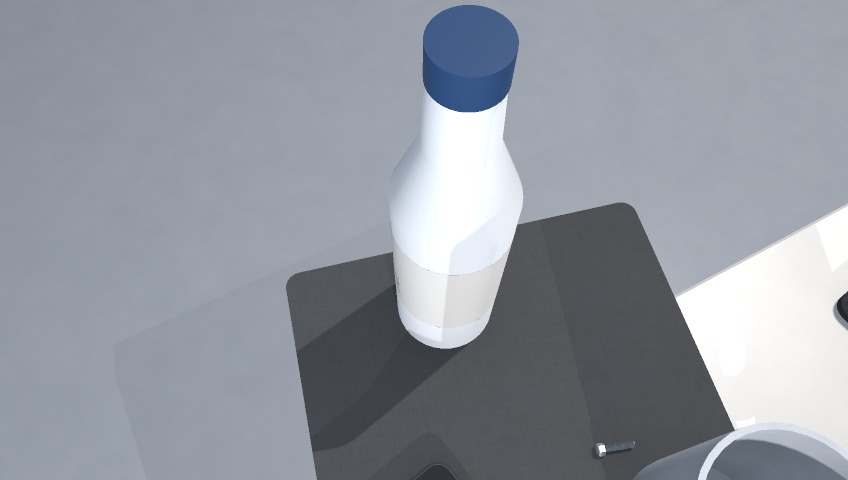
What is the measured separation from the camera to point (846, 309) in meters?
0.396

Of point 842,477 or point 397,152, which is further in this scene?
point 397,152

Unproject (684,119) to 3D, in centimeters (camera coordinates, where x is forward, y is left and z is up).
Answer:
(121.7, -50.3, 23.2)

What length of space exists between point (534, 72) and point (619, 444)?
3.342 feet

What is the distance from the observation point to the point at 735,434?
26.5cm

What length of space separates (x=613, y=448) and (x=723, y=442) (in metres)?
0.103

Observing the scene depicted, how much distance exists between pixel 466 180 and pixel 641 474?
21.3 centimetres

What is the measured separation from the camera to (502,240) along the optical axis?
0.272 metres

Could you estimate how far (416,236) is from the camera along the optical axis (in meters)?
0.267

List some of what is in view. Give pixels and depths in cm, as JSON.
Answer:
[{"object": "bolt", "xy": [613, 447], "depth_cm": 36.0}]

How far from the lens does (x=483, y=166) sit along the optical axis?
0.236 m

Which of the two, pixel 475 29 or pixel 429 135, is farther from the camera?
pixel 429 135

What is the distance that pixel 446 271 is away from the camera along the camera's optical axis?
284 millimetres

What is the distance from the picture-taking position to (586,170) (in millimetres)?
1164

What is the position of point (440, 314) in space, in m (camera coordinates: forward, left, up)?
(0.335, -0.009, -0.040)

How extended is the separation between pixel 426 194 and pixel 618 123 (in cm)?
105.2

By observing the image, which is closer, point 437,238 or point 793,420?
point 437,238

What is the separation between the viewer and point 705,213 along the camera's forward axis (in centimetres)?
112.5
